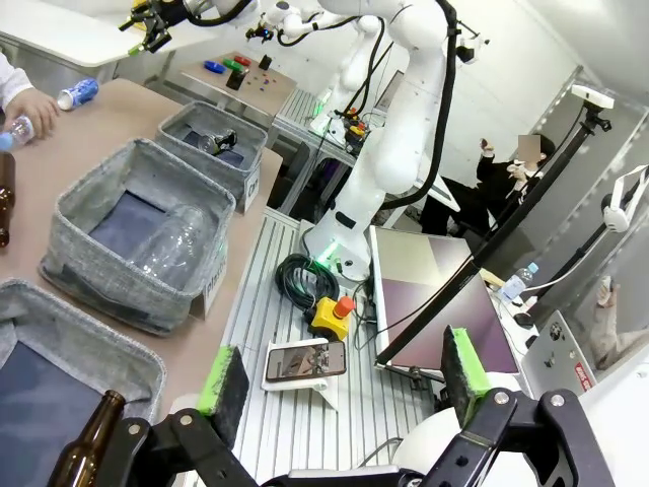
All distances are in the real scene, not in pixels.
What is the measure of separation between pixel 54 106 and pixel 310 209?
202.2cm

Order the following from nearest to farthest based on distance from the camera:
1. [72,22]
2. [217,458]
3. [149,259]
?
1. [217,458]
2. [149,259]
3. [72,22]

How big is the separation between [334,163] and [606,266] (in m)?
2.091

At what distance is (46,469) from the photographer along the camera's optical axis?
0.238m

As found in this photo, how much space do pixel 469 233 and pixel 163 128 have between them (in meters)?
2.580

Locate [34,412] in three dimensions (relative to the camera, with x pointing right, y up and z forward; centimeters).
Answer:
(-30.6, -17.2, 27.2)

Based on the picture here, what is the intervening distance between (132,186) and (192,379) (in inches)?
14.18

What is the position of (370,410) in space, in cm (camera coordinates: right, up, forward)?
(9.6, -33.6, 71.6)

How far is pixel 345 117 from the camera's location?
81.20 inches

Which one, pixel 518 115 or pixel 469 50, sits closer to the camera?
pixel 469 50

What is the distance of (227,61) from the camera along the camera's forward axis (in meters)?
2.004

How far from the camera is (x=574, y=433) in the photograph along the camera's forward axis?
7.2 cm

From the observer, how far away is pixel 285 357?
2.177 ft

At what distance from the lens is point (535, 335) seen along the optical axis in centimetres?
115.1

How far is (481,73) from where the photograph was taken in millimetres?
2777

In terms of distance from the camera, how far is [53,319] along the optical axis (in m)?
0.325

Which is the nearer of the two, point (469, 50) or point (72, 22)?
point (72, 22)

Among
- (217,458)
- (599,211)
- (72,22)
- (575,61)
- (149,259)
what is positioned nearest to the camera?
(217,458)

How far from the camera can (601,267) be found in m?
2.038

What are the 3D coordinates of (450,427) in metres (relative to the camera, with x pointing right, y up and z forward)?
(0.106, -0.151, 0.274)

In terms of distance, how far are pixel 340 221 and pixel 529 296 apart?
847 millimetres

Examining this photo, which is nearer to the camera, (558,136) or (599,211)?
(599,211)

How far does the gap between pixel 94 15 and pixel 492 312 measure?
7.758 ft
